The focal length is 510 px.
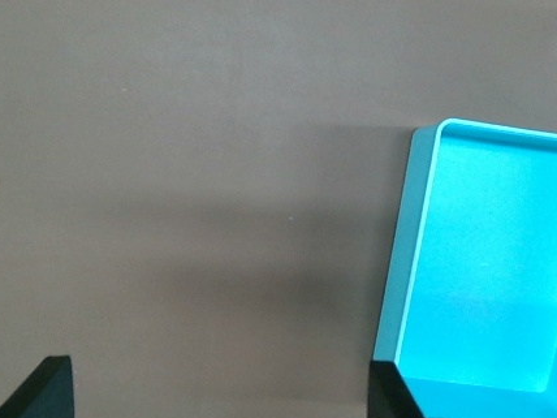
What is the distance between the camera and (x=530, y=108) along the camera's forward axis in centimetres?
57.8

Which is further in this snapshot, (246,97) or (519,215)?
(519,215)

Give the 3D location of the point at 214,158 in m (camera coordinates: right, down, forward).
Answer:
(-0.073, -0.058, 0.569)

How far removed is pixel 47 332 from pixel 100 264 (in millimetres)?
107

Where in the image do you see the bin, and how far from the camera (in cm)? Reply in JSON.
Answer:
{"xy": [516, 280], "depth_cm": 61.2}

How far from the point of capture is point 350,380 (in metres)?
0.62

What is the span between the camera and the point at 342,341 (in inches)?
24.13

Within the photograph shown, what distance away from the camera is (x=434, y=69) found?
0.56 meters

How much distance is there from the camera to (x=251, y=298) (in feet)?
1.96

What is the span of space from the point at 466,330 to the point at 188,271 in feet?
1.12

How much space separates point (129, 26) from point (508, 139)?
1.424 feet

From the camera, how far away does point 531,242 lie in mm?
605

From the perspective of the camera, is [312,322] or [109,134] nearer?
[109,134]

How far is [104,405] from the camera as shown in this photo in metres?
0.61

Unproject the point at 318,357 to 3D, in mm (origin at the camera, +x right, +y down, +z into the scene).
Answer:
(47, 178, 615)

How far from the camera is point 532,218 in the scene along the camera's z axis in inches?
23.61

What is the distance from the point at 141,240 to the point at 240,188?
13.0 cm
